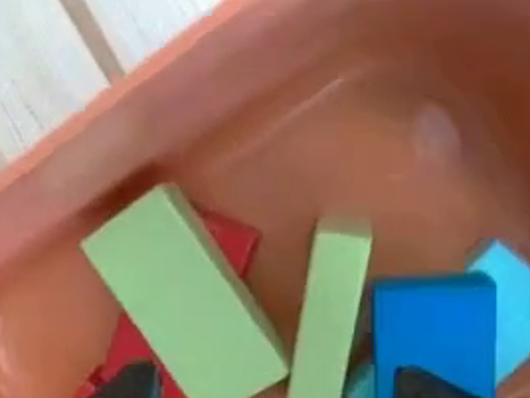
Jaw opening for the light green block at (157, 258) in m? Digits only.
0.030
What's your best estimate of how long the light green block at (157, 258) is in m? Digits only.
0.061
